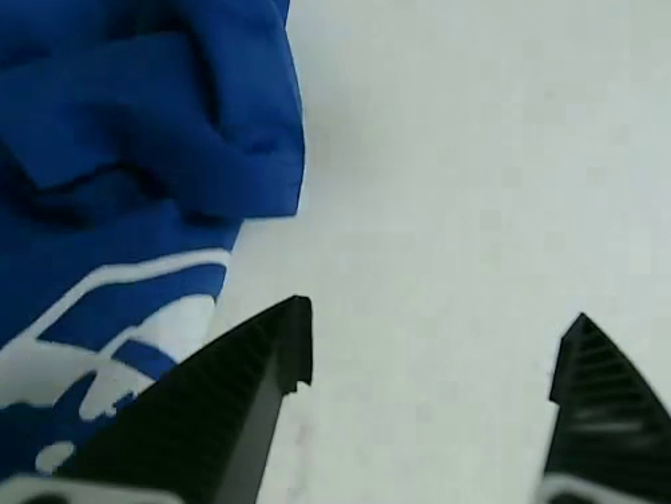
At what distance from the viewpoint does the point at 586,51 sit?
232 millimetres

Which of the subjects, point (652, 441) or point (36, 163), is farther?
point (36, 163)

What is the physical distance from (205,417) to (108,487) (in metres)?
0.02

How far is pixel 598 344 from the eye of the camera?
115mm

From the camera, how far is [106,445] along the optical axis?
8.8 centimetres

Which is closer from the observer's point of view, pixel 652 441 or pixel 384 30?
pixel 652 441

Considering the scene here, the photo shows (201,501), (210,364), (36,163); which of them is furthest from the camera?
(36,163)

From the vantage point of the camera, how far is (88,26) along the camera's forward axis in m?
0.23

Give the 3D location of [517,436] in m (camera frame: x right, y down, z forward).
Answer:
(0.065, 0.066, 0.224)

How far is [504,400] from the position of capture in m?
0.23

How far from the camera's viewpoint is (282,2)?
0.744ft

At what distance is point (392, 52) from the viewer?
0.23m

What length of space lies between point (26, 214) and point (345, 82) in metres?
0.13

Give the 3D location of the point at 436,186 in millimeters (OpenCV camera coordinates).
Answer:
(38, -25, 228)

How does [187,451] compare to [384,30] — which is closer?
[187,451]

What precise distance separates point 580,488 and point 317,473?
0.15 m

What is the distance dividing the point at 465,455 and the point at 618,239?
97 mm

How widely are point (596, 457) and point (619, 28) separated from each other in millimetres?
200

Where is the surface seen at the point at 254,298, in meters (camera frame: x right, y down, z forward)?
(-0.030, 0.017, 0.225)

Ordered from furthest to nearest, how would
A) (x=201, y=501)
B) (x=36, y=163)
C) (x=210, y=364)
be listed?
(x=36, y=163), (x=210, y=364), (x=201, y=501)

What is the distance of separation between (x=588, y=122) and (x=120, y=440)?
205mm

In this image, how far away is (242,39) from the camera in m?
0.20

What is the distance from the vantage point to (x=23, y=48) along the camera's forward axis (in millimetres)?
226
